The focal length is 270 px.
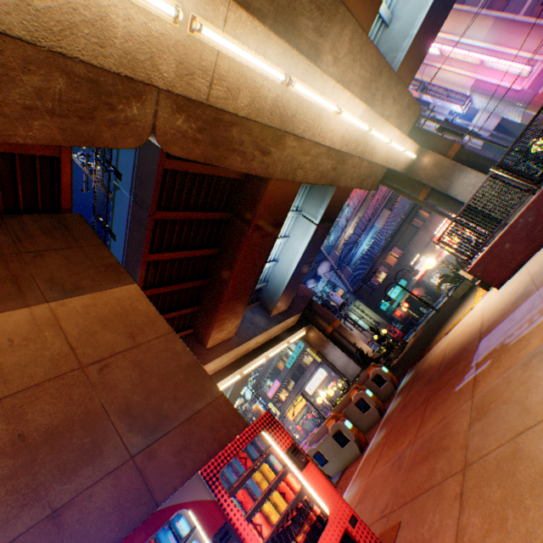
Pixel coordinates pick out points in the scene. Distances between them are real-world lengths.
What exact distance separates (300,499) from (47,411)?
131 inches

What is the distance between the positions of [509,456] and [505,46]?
3179 cm

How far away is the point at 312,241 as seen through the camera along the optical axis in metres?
16.0

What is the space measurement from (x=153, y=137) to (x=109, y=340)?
4602mm

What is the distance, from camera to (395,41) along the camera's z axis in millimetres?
11242

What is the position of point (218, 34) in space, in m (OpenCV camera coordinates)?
(-0.84, -3.78, 4.32)

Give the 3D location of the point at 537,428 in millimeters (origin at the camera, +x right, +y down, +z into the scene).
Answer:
(2537, 1493, 2590)

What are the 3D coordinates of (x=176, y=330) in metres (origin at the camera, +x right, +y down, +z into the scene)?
(-5.00, 3.12, 14.34)

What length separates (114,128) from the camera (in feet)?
17.4

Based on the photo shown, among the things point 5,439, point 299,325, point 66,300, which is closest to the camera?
point 5,439

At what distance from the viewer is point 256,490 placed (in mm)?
2963

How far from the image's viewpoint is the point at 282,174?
8719 millimetres

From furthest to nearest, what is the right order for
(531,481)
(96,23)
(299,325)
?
1. (299,325)
2. (96,23)
3. (531,481)

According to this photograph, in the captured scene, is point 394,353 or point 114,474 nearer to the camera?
point 114,474

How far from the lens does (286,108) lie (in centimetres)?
632

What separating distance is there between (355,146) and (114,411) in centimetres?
1021

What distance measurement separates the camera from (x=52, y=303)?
183 inches

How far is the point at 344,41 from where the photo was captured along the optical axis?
7.22 metres

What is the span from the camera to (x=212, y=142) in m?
6.88

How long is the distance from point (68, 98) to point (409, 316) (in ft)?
108

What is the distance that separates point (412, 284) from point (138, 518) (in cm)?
3039

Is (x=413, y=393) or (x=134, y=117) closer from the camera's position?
(x=134, y=117)

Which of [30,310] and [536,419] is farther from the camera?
[30,310]
